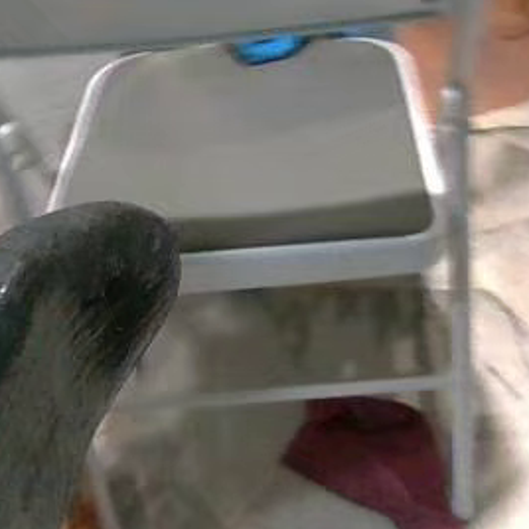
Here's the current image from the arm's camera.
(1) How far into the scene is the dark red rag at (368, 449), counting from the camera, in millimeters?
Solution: 972
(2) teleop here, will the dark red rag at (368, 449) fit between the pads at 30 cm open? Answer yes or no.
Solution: yes
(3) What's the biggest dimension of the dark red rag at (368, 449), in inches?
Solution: 8.5
